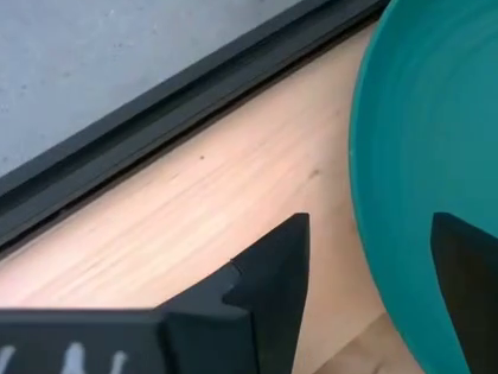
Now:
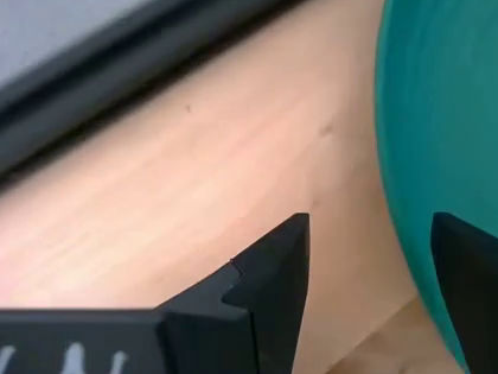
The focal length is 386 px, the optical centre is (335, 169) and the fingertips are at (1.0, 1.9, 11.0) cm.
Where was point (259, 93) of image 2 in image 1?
[259, 143]
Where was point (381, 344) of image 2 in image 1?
[358, 349]
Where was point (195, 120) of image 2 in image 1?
[206, 166]
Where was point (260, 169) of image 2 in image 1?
[261, 204]
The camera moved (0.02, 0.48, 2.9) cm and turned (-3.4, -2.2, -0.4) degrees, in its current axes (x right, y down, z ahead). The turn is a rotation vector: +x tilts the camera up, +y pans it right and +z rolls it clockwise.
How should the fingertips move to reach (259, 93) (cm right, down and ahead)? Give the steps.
In image 1: (259, 143)
Lens distortion: small
With the camera's turn undone = (259, 143) rotated by (3.4, 2.2, 0.4) degrees = (274, 120)
Parallax in y = 120 - 93 = 27 px
Pixels from centre = 120 - 169 = -49 px
Depth = (focal length · move down - pixels from centre · move ahead) / parallax = (386 · 0.48 - (-49) · 2.9) / 27 = (185.28 - (-142.1)) / 27 = 327.38 / 27 = 12.1 cm
Right of the camera = (x - centre x) · depth / focal length = (259 - 335) · 12.1 / 386 = -2.4 cm
Down from the camera = (y - centre y) · depth / focal length = (93 - 169) · 12.1 / 386 = -2.4 cm
From the fingertips = (right, down, depth) - fingertips = (-2.4, -2.4, 12.1) - (1.0, 1.9, 11.0) = (-3.4, -4.3, 1.1) cm
Between the fingers? no
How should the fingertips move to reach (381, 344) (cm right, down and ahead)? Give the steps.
In image 1: (358, 349)
Lens distortion: small
With the camera's turn undone = (358, 349) rotated by (3.4, 2.2, 0.4) degrees = (371, 323)
Parallax in y = 323 - 344 = -21 px
Pixels from centre = 323 - 169 = 154 px
Depth = (focal length · move down - pixels from centre · move ahead) / parallax = (386 · 0.48 - 154 · 2.9) / (-21) = (185.28 - 446.6) / (-21) = -261.32 / (-21) = 12.4 cm
Right of the camera = (x - centre x) · depth / focal length = (381 - 335) · 12.4 / 386 = 1.5 cm
Down from the camera = (y - centre y) · depth / focal length = (344 - 169) · 12.4 / 386 = 5.6 cm
From the fingertips = (right, down, depth) - fingertips = (1.5, 5.6, 12.4) - (1.0, 1.9, 11.0) = (0.5, 3.7, 1.4) cm
Between the fingers? no
